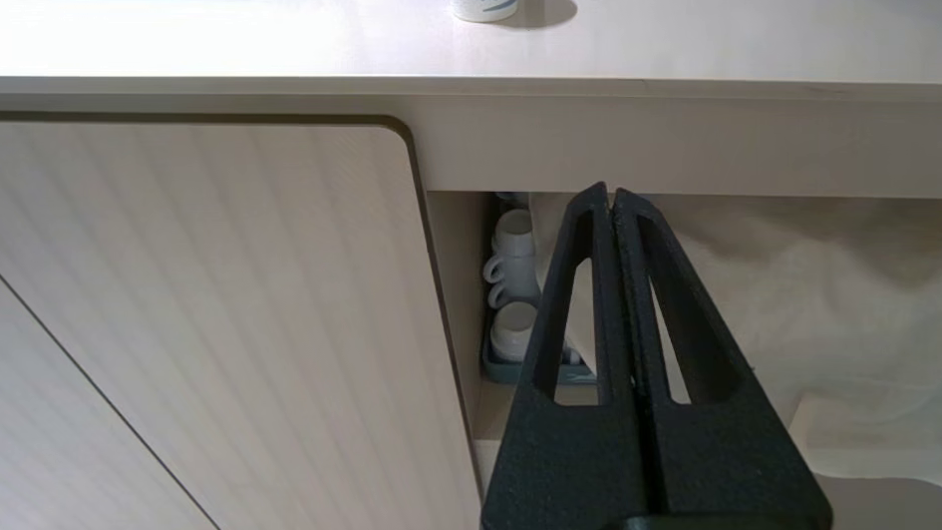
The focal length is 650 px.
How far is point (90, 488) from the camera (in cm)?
87.8
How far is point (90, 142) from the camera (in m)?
0.481
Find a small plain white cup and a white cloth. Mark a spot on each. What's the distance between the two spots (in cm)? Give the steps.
Small plain white cup: pixel (516, 316), depth ~ 81.1 cm
White cloth: pixel (937, 319), depth ~ 71.5 cm
Difference in the image plane ~ 47.4 cm
Depth difference = 81.1 - 71.5 = 9.6 cm
Straight-line distance = sqrt(difference in the image plane**2 + depth difference**2) = sqrt(47.4**2 + 9.6**2) = 48.4 cm
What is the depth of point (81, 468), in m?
0.842
